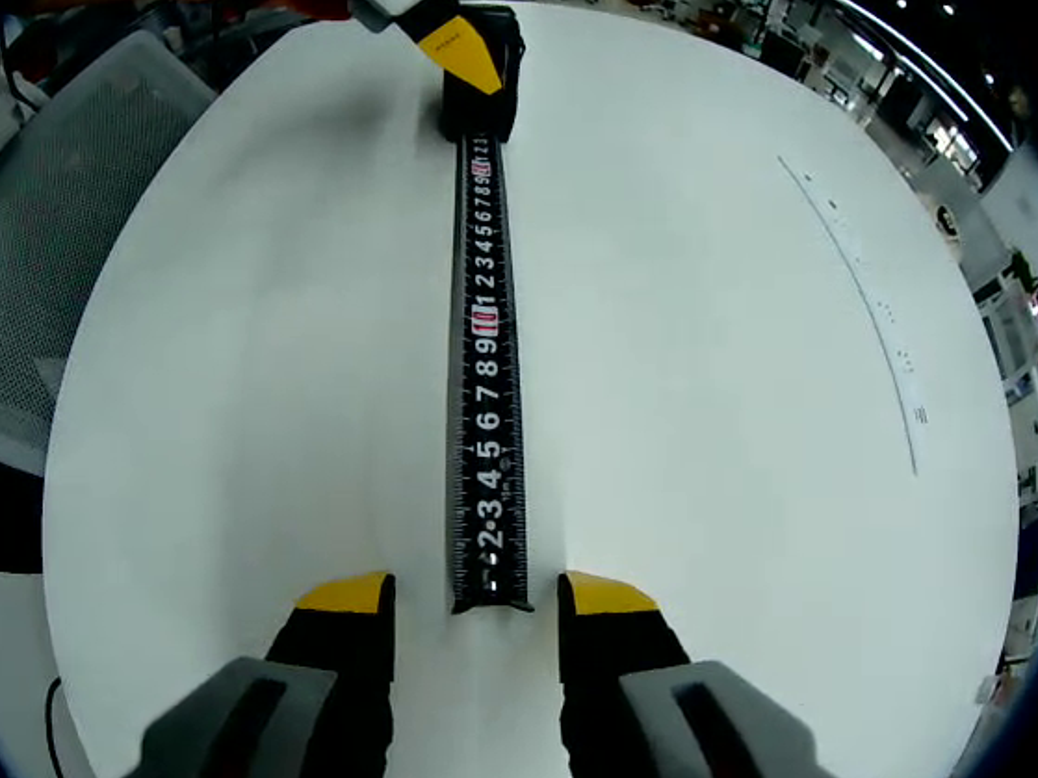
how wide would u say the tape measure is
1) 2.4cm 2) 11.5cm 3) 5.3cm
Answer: 1) 2.4cm
